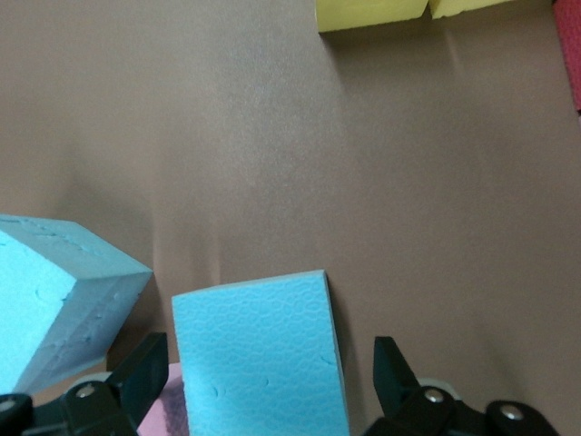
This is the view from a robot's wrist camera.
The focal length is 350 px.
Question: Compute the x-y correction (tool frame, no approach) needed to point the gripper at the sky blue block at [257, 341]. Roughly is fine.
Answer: left 3 millimeters, up 21 millimeters

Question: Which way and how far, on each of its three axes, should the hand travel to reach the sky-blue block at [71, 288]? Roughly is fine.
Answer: left 78 millimeters, up 38 millimeters, back 22 millimeters

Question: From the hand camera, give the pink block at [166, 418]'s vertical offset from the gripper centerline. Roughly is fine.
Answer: down 39 millimeters

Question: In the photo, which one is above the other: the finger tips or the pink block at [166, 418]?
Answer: the finger tips

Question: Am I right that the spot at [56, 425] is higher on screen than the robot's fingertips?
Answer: no

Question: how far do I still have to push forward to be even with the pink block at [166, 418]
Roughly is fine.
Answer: 10 millimeters

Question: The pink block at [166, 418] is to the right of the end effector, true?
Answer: no

